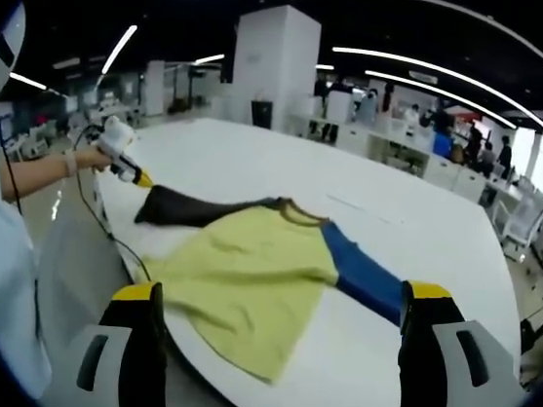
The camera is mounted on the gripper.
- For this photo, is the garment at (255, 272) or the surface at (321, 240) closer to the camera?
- The garment at (255, 272)
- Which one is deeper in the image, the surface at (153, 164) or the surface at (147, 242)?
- The surface at (153, 164)
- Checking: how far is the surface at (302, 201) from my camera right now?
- 60.1 cm
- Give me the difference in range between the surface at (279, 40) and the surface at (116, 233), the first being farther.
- 191.2 cm
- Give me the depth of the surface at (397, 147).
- 326.0 cm
